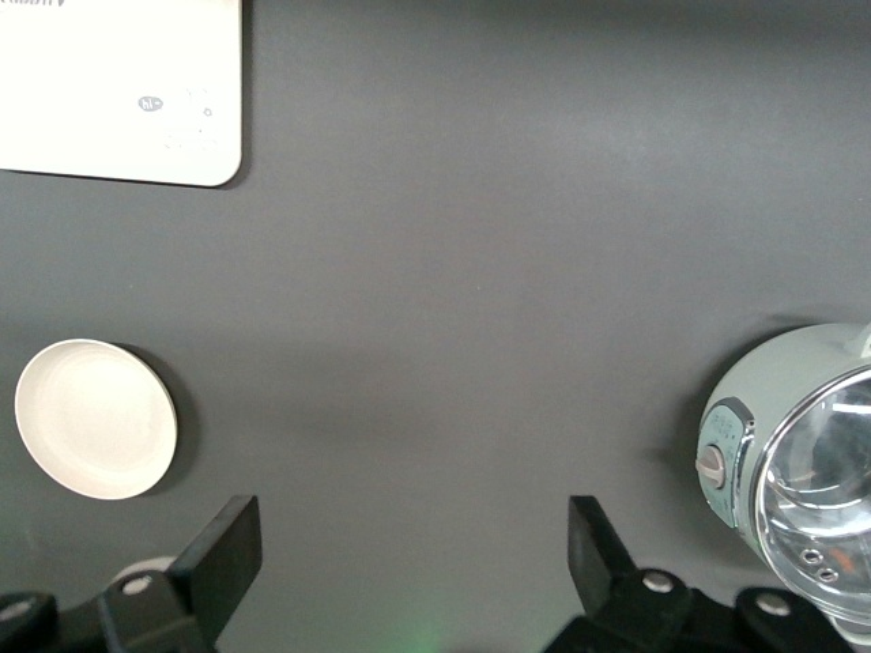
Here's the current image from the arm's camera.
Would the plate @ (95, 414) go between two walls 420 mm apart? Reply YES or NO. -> YES.
